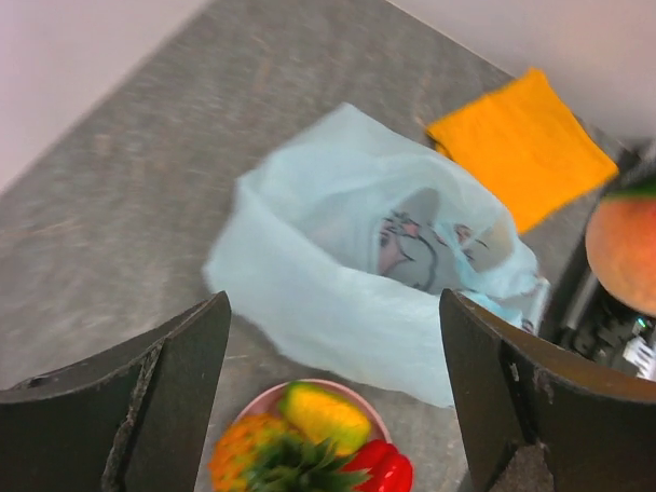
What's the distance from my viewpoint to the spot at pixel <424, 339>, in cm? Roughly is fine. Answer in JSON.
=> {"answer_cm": 44}
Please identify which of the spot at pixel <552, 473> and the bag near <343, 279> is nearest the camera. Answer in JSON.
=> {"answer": "spot at pixel <552, 473>"}
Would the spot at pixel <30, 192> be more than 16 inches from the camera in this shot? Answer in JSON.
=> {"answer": true}
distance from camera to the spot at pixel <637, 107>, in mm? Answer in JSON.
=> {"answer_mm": 663}
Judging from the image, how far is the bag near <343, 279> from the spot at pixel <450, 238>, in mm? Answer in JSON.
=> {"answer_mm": 207}
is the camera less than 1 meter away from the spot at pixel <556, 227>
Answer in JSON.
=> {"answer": true}
